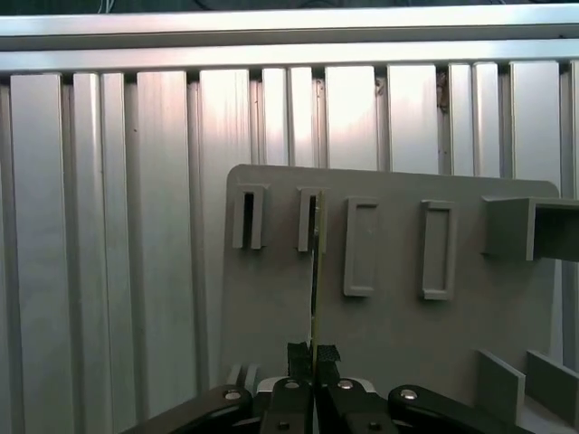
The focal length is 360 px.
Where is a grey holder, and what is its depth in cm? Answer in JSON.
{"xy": [435, 296], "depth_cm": 20.9}
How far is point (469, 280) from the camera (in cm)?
22.0
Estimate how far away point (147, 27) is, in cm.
22.3
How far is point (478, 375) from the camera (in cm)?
22.0
